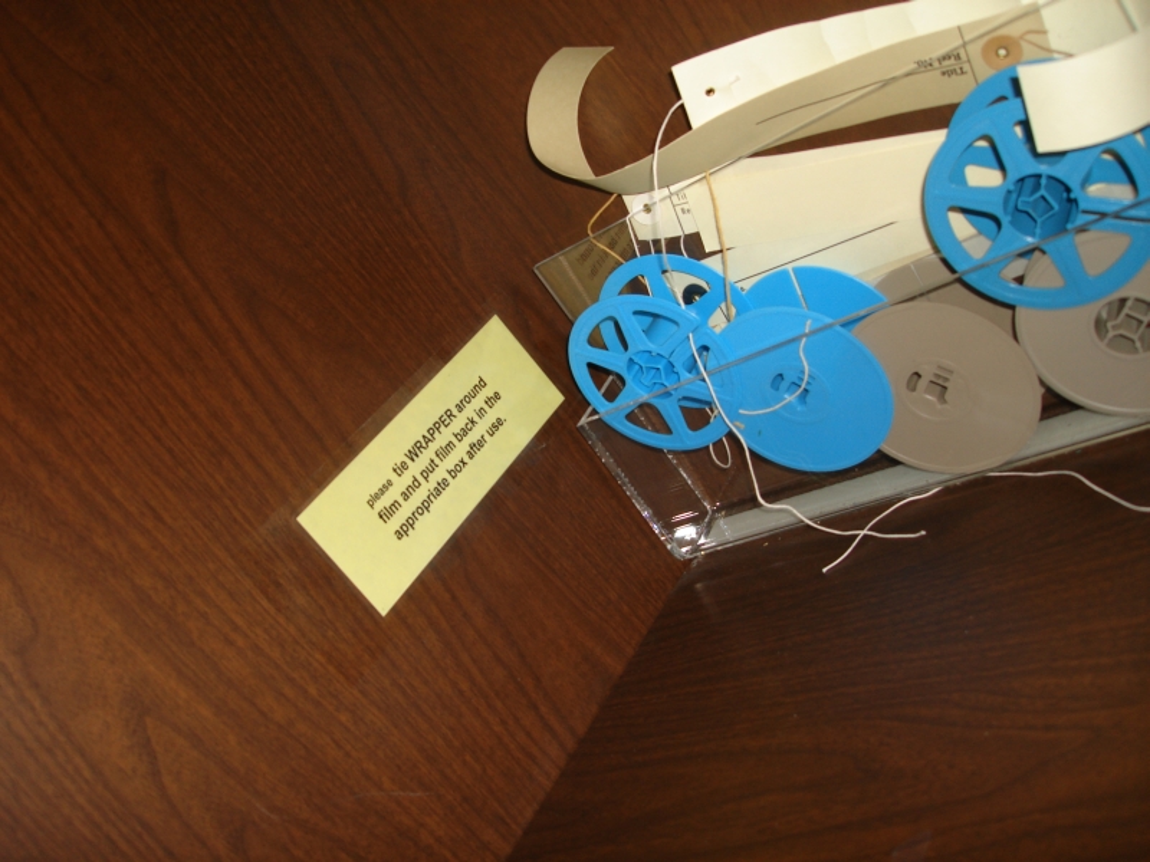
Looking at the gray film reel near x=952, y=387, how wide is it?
9.1 cm.
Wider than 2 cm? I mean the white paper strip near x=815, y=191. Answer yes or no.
Yes.
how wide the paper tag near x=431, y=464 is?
5.2 cm.
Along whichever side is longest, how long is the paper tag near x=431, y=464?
12.8 cm.
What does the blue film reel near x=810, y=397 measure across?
9.4 cm.
